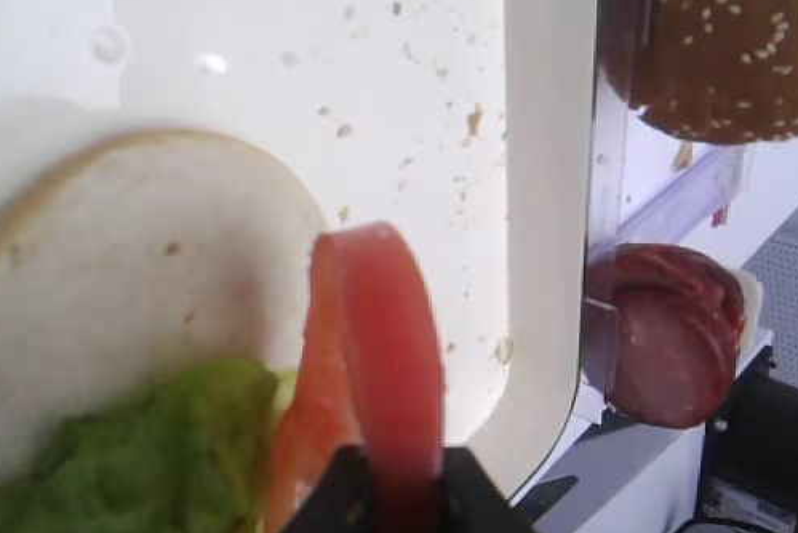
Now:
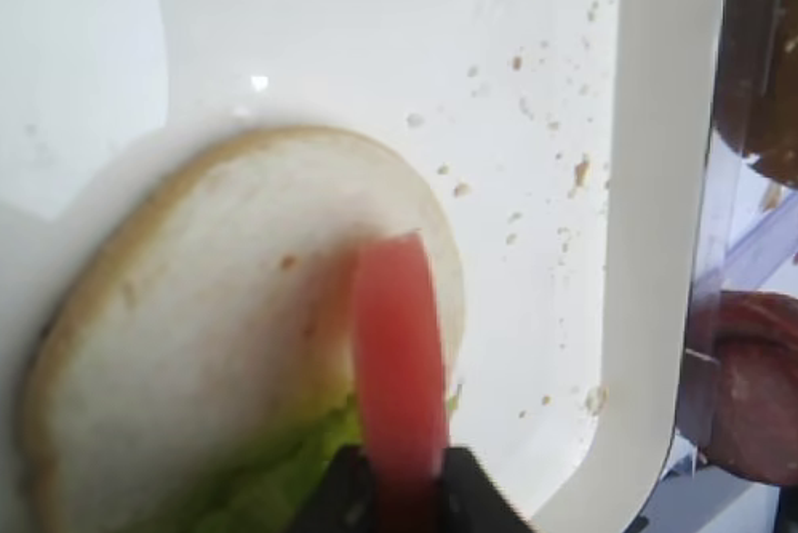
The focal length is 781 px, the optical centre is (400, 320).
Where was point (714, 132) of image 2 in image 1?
[601, 82]
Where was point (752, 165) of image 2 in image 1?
[641, 117]
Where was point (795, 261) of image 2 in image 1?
[713, 223]
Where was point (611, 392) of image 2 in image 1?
[519, 343]
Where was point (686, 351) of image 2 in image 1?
[586, 300]
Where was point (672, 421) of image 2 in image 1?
[576, 370]
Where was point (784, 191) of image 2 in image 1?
[693, 151]
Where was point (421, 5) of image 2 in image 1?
out of view
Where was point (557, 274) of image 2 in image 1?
[455, 222]
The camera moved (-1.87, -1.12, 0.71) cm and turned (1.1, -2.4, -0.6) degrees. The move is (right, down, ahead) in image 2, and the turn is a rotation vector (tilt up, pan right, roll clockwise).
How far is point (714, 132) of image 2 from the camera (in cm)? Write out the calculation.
Match in image 1: (601, 82)
Lens distortion: small
Corrected for the turn = (601, 82) rotated by (-1.1, 2.4, 0.6) degrees = (637, 98)
Parallax in x = 637 - 714 = -77 px
Pixels from centre = 637 - 400 = 237 px
Depth = (focal length * move right - pixels from centre * move ahead) / parallax = (781 * (-1.87) - 237 * 0.71) / (-77) = (-1460.47 - 168.27) / (-77) = -1628.74 / (-77) = 21.2 cm
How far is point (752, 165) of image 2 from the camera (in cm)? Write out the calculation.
Match in image 1: (641, 117)
Lens distortion: small
Corrected for the turn = (641, 117) rotated by (-1.1, 2.4, 0.6) degrees = (678, 133)
Parallax in x = 678 - 752 = -74 px
Pixels from centre = 678 - 400 = 278 px
Depth = (focal length * move right - pixels from centre * move ahead) / parallax = (781 * (-1.87) - 278 * 0.71) / (-74) = (-1460.47 - 197.38) / (-74) = -1657.85 / (-74) = 22.4 cm
